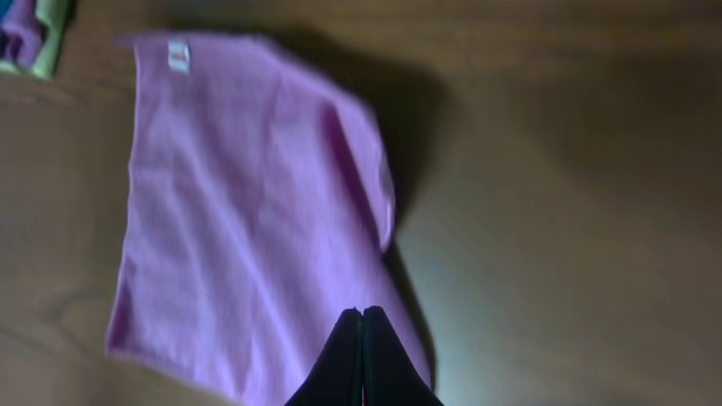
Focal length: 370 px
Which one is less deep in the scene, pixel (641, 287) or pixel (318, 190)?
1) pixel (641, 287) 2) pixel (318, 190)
1

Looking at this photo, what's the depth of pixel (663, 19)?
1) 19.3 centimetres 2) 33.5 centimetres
1

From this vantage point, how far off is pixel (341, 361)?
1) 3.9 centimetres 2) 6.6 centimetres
2

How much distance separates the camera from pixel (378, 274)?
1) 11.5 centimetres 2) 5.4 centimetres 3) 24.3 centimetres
3

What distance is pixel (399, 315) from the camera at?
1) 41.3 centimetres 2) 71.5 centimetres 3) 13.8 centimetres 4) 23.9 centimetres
4

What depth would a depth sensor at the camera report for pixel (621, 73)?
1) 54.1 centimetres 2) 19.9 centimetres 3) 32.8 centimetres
2

